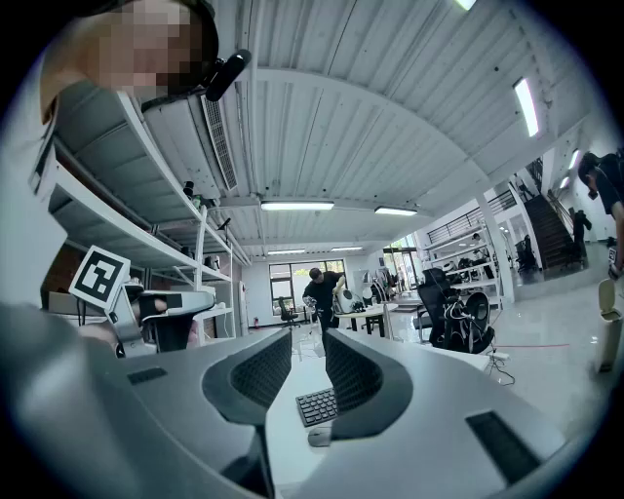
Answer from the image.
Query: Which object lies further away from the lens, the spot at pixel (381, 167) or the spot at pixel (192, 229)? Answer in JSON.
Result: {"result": "spot at pixel (381, 167)"}
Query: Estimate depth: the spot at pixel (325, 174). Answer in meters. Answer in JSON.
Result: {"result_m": 2.21}
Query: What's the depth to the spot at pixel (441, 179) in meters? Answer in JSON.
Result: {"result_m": 2.32}
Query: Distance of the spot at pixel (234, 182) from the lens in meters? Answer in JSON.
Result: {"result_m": 1.78}
